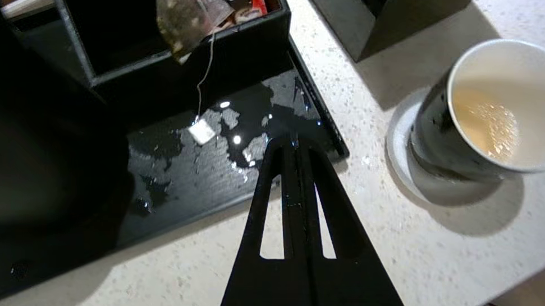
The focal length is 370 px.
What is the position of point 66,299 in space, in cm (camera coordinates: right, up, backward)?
(-16.8, -12.0, -28.8)

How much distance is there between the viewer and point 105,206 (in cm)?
30.3

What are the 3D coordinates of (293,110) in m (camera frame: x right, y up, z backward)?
(0.018, 0.038, -0.329)

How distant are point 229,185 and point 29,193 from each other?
0.477ft

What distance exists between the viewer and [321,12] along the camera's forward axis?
0.36 metres

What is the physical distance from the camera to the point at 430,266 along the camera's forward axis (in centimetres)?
30.7

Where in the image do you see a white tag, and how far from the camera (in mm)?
(201,131), 321 mm

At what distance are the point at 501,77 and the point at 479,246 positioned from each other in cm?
14.1

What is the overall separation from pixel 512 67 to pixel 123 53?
32.1cm

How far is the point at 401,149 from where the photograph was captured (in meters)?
0.33

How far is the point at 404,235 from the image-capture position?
312 millimetres

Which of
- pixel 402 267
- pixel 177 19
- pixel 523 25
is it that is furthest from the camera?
pixel 523 25

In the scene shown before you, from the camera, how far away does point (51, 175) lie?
0.24 m

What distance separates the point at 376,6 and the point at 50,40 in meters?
0.30

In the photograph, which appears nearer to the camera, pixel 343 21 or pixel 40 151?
pixel 40 151

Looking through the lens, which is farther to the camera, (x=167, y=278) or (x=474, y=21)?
(x=474, y=21)

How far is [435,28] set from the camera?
36.3 cm

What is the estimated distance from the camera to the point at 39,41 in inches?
13.46
